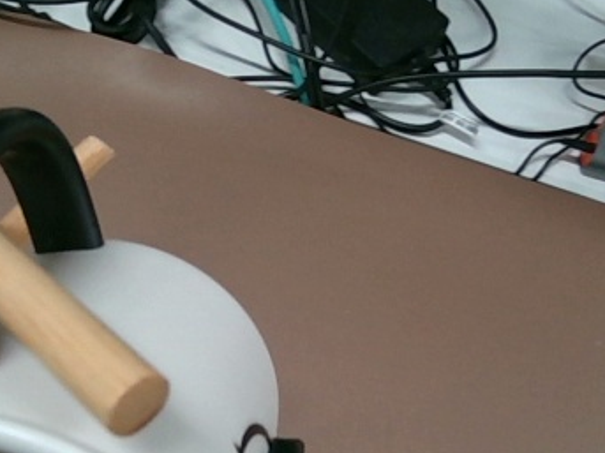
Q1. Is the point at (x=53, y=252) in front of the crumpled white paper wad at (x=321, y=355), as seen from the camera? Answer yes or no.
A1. can't see any crumpled white paper wad

